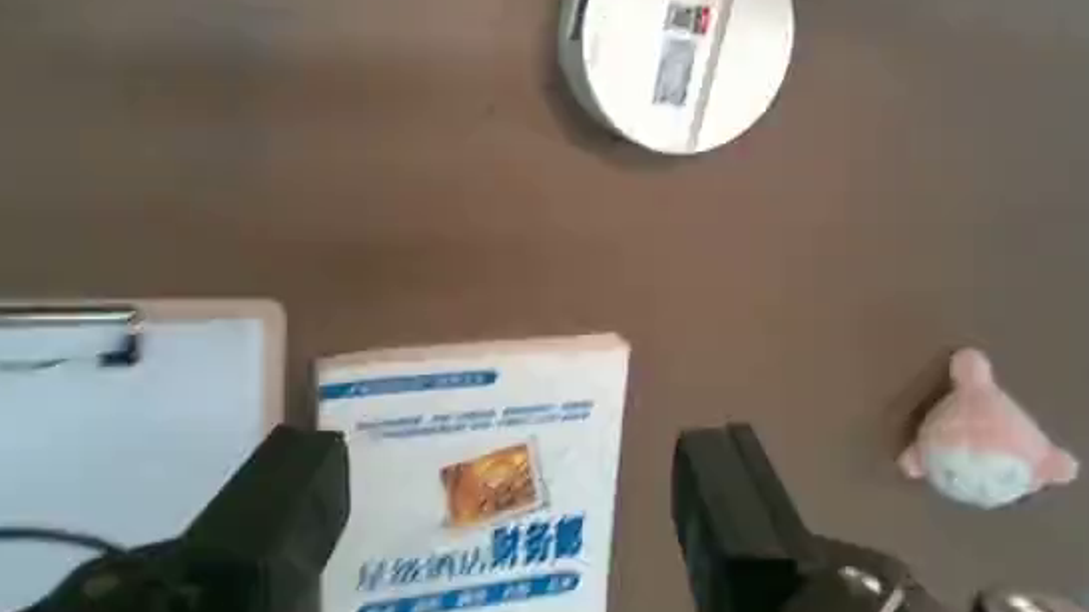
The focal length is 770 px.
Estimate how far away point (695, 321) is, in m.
0.47
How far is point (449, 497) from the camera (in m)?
0.43
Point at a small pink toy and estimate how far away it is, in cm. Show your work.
Position in the image: (986, 443)
Edge pixels: (933, 488), (1022, 408)
Size in the image = √((1022 - 933)² + (488 - 408)²) = 120 px
Real size ≈ 8.1 cm
Distance = focal length × real size / size in the image = 770 × 8.1 / 120 = 52.0 cm
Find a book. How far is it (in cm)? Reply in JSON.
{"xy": [479, 481], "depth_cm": 43.1}
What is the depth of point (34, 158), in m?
0.33
